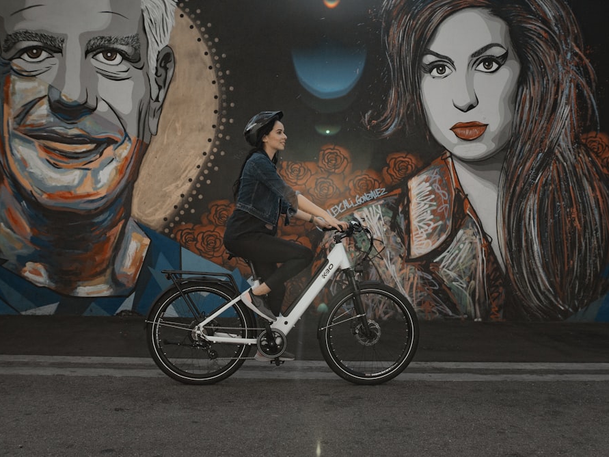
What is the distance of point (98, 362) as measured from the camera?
5321mm

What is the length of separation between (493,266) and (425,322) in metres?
1.01

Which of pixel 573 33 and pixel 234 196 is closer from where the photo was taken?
pixel 234 196

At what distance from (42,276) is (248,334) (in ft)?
12.2

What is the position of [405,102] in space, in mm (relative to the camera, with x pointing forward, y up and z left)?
(7546, 1424, -1148)

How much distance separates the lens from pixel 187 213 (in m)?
7.51

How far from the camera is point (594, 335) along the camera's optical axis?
6.89 meters

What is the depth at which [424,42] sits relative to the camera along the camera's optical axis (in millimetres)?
7507

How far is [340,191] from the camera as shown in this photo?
24.8 feet

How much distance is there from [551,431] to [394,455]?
1.05 metres

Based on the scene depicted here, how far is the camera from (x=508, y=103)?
7562 mm

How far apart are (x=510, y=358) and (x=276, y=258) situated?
2.40 meters

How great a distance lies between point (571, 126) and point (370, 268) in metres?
2.79

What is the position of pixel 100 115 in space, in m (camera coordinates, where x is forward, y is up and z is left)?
(7.40, 1.26, 2.29)

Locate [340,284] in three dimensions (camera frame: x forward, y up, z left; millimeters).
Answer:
(5120, -436, -274)

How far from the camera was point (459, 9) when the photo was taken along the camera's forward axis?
748cm

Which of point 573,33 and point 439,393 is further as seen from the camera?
point 573,33

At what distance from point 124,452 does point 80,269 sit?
441 centimetres

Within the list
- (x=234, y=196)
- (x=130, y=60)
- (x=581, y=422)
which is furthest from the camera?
(x=130, y=60)

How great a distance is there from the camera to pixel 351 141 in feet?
24.7

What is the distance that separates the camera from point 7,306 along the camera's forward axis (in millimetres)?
7372

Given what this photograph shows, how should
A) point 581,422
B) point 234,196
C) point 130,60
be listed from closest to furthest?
point 581,422, point 234,196, point 130,60
